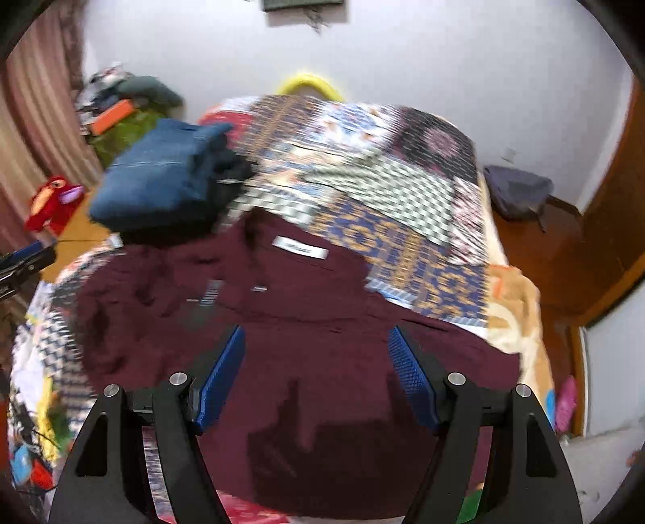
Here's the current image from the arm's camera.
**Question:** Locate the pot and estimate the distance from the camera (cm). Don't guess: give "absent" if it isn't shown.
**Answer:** absent

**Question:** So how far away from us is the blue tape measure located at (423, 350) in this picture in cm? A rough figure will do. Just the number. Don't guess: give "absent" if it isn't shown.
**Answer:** absent

**Question:** If I'm looking through this camera, how far away is the bed located at (407, 258) in cm? A rough figure will do. Just the number. Don't guess: give "absent" if it isn't shown.
**Answer:** 36

